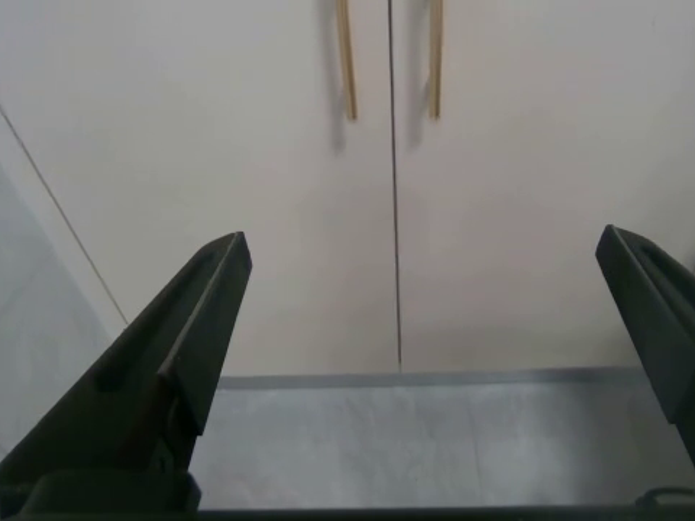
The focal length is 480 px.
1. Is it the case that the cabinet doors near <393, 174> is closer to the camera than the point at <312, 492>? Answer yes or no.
Yes
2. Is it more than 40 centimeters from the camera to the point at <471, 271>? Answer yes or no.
Yes
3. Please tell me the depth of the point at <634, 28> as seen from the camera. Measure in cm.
~42 centimeters
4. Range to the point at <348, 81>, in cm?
~46 centimeters
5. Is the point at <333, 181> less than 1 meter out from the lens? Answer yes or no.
Yes
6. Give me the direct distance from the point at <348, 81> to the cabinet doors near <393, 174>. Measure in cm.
~13 centimeters
